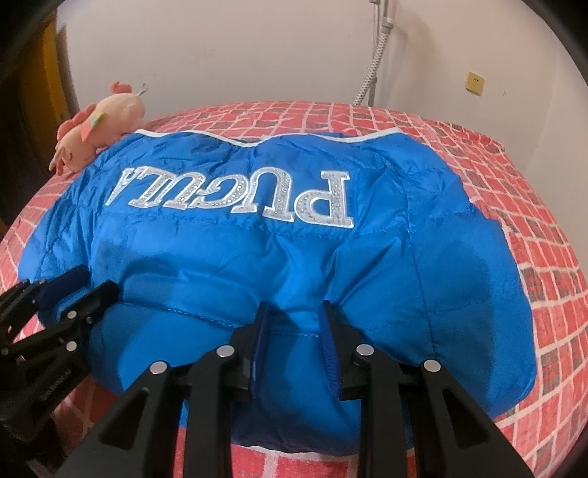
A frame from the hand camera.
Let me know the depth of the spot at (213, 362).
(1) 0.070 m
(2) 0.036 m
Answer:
1
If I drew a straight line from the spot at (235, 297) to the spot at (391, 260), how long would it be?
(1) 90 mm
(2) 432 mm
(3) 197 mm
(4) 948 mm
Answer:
1
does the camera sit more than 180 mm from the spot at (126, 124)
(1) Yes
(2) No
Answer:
1
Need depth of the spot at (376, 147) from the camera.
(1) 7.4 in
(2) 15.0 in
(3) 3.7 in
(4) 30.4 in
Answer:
1
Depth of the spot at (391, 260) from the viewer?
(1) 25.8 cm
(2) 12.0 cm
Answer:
2
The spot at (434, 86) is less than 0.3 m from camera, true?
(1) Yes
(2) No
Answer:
2
